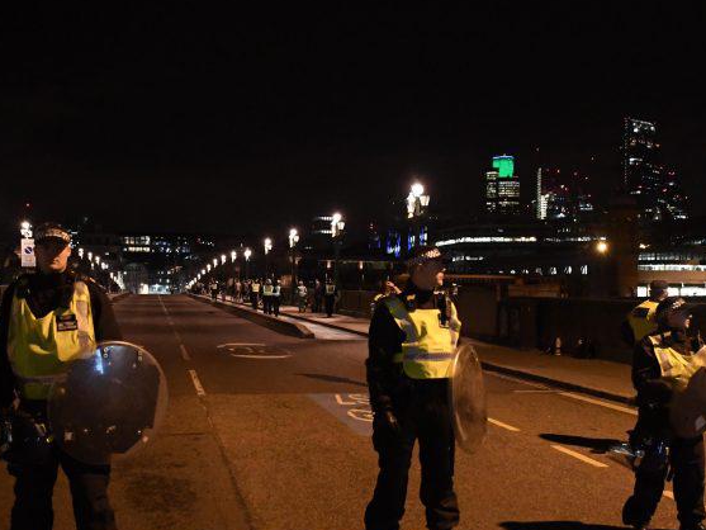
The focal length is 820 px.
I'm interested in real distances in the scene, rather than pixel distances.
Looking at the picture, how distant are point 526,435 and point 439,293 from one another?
16.6ft

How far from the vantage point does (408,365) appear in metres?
5.03

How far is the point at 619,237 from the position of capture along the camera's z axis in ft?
188

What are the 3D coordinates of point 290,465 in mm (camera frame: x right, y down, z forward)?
(-604, 1967, 7981)

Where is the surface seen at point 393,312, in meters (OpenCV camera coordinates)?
(0.25, 0.30, 5.07)

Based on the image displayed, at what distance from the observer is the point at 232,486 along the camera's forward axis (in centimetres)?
716

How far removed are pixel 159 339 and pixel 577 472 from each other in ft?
69.0

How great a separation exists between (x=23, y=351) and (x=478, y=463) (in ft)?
15.8

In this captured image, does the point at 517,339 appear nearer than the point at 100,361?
No

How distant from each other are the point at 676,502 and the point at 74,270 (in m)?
4.43

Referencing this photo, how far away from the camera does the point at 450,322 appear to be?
515cm

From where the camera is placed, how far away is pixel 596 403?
12.5 m

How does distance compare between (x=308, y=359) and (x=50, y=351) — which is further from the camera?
(x=308, y=359)

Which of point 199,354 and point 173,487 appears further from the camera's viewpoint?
point 199,354

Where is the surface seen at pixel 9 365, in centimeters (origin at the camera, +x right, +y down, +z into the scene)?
(-188, 56, 465)

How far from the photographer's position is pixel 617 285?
53.1m

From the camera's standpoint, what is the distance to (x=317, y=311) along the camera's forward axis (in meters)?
50.0

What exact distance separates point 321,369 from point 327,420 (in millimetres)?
6757

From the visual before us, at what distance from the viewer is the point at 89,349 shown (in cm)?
466

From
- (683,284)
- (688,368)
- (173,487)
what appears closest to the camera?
(688,368)

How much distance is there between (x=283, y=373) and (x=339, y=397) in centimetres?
370

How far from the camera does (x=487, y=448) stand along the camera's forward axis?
8779mm

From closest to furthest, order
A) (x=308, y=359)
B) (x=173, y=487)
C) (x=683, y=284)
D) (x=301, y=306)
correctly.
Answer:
(x=173, y=487), (x=308, y=359), (x=301, y=306), (x=683, y=284)
